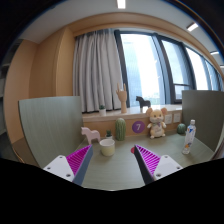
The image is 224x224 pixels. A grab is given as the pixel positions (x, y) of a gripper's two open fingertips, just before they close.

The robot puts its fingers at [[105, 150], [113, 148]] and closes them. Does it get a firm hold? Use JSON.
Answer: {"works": false, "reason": "finger_hits_object"}

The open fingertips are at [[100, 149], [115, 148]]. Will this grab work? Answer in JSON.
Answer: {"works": true}

